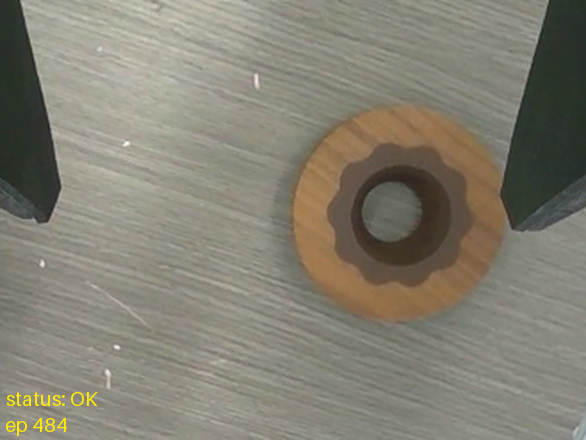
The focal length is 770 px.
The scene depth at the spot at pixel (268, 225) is 15.1 inches.
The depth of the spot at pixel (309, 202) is 14.1 inches.
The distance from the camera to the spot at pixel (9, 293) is 15.0 inches.
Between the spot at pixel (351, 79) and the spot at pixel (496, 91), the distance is 2.8 inches.
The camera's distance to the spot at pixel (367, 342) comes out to 15.5 inches.
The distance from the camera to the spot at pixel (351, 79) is 14.9 inches.
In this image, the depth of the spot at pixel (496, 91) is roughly 15.1 inches.
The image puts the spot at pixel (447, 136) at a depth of 14.0 inches.
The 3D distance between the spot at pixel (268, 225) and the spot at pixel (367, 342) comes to 3.1 inches.
